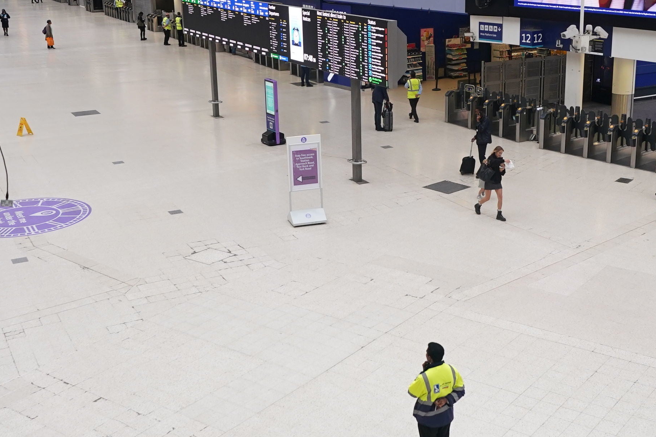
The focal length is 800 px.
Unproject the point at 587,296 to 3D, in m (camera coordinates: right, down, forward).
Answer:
(3.38, 0.99, 10.58)

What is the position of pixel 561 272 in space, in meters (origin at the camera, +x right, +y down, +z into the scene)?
(3.27, 0.73, 11.37)

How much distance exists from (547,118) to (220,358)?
11341mm

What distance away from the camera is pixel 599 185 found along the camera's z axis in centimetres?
1537

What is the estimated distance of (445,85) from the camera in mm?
25995

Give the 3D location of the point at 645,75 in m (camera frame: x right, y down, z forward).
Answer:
(9.41, -4.25, 23.56)

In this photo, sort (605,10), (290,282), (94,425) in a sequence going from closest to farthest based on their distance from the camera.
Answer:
(94,425) → (290,282) → (605,10)

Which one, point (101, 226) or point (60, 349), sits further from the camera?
point (101, 226)

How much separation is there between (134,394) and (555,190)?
9407 millimetres

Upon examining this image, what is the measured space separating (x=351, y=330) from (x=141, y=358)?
2.47 m

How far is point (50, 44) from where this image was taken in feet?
114

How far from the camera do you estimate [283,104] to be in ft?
75.0

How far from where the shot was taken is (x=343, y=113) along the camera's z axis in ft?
70.3

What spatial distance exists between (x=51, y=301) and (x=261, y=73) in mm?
18674

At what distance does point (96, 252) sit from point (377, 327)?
16.3 feet

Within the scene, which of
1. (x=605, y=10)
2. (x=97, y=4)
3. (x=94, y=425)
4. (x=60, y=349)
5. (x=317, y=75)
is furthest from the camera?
(x=97, y=4)

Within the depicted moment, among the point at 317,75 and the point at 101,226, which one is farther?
the point at 317,75

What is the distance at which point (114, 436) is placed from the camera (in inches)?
304

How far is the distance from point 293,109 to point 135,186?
7.66 metres

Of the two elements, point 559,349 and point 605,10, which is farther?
point 605,10

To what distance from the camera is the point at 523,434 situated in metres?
7.64

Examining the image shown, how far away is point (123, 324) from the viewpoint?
10.0 m

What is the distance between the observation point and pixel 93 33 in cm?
3967
